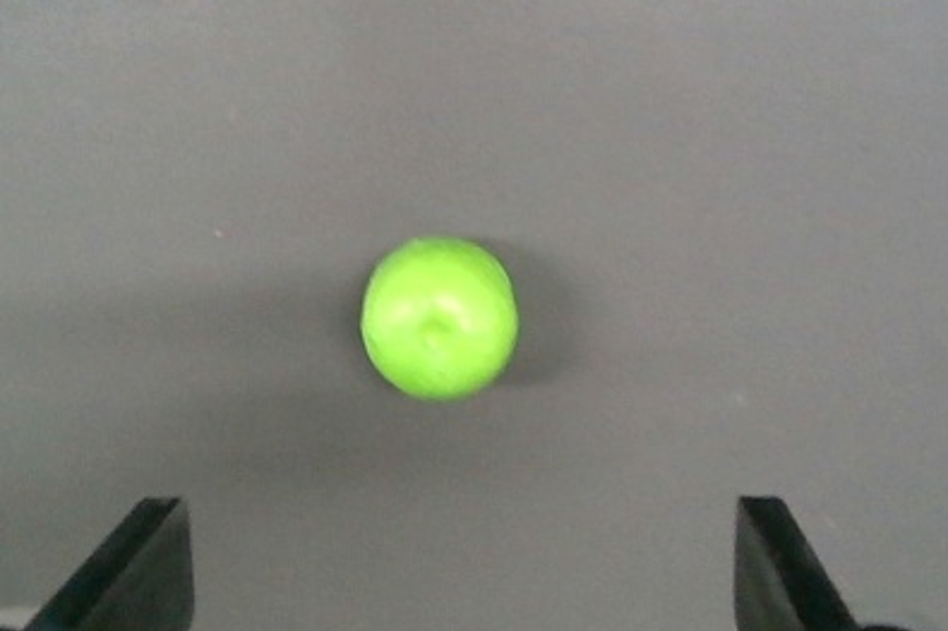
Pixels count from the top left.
**Question:** How far does the green apple located at (442, 320) lie from the point of view of this shot in cm?
**Answer:** 42.8 cm, roughly.

**Question:** Not the length, the width: how wide is the green apple located at (442, 320) in cm?
**Answer:** Looks like 7.5 cm.

